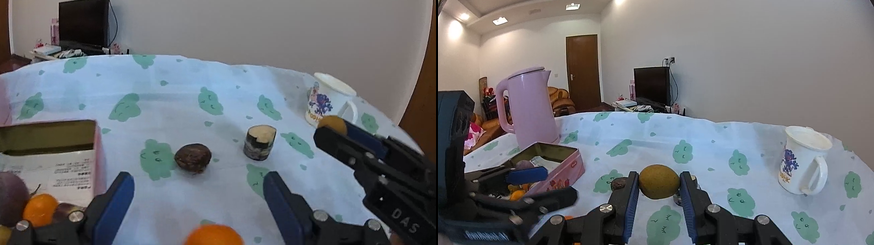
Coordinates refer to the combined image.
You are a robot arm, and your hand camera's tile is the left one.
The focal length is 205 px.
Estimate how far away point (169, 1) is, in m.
1.28
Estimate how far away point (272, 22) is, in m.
1.11
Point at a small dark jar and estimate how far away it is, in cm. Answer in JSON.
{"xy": [260, 143], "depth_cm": 24.3}
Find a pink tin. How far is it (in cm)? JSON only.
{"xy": [98, 156], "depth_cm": 16.6}
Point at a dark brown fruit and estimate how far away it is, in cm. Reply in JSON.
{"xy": [193, 158], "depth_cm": 21.3}
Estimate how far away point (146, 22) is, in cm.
141.8
